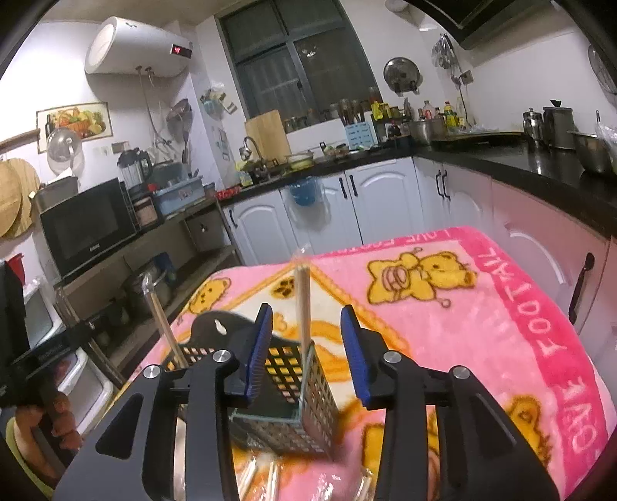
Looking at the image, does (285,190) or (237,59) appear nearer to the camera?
(285,190)

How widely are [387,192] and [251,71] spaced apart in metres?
1.73

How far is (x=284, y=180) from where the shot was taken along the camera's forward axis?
1.37 meters

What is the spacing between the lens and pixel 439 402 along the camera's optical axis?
0.06 m

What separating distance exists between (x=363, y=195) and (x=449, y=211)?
0.57m

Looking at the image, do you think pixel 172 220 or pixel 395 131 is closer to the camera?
pixel 172 220

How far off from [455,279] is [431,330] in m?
0.12

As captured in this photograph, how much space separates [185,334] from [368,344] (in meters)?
0.52

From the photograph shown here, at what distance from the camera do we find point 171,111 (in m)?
1.41

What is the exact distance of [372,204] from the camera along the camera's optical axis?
1.33 meters

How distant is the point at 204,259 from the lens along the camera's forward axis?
148.4 cm

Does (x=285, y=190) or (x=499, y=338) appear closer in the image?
(x=499, y=338)

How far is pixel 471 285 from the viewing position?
328 mm

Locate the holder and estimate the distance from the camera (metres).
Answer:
[309,401], 0.152 metres

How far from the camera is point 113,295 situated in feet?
3.16

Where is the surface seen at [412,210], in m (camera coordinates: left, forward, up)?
(-0.629, 1.293, 0.254)

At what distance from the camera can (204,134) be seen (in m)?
1.58

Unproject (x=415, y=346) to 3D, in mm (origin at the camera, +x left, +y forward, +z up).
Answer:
(-148, 279, -126)
